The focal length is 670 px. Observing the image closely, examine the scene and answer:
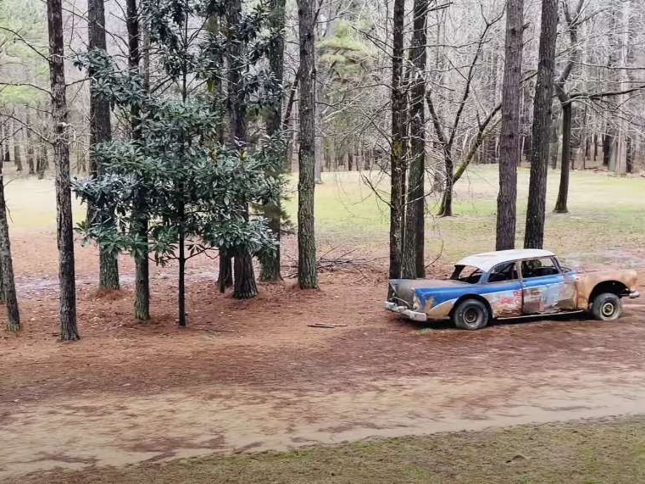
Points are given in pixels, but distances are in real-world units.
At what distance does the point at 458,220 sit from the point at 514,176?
56.9 ft

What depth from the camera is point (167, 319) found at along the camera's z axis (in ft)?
46.4

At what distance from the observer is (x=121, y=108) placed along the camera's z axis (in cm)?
1247

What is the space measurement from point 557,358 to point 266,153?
6.57 metres

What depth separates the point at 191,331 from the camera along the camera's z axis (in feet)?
43.3

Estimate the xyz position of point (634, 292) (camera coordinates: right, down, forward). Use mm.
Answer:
(5731, 920, 12440)

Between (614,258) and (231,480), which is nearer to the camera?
(231,480)

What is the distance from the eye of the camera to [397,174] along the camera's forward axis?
14.0 meters

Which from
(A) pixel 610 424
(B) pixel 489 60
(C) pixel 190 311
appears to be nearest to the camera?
(A) pixel 610 424

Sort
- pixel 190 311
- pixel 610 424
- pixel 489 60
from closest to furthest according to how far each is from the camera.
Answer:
1. pixel 610 424
2. pixel 190 311
3. pixel 489 60

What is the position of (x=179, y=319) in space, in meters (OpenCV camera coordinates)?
(-2.98, 1.62, 13.79)

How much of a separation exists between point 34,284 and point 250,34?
10.5 meters

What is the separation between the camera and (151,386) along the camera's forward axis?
8.94 metres

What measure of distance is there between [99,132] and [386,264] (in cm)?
1006

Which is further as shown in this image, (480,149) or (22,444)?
(480,149)

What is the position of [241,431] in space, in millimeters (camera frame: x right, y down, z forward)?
(-856, 1995, 6986)

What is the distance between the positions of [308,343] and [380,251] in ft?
42.8

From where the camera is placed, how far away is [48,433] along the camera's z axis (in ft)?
22.9

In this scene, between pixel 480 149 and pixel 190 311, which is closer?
pixel 190 311

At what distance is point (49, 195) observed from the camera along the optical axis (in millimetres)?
45651

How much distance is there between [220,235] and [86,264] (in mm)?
12208

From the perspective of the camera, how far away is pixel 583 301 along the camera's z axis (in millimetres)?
12238

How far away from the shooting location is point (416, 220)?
1782 cm
